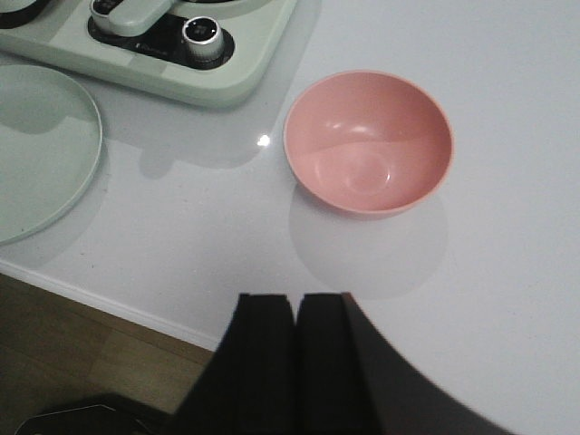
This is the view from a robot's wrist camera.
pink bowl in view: yes
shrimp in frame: no
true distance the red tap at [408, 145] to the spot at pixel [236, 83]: no red tap visible
